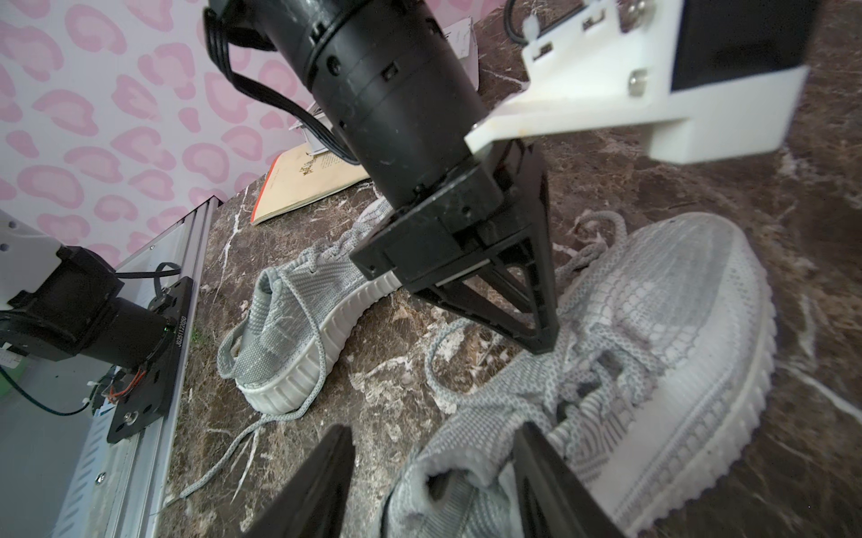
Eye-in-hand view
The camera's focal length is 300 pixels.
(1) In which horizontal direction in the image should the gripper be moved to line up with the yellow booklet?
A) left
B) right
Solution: A
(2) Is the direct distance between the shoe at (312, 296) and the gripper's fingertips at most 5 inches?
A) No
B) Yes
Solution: A
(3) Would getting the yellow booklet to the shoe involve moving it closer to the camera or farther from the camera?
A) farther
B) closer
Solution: B
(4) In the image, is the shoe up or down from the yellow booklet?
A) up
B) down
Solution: B
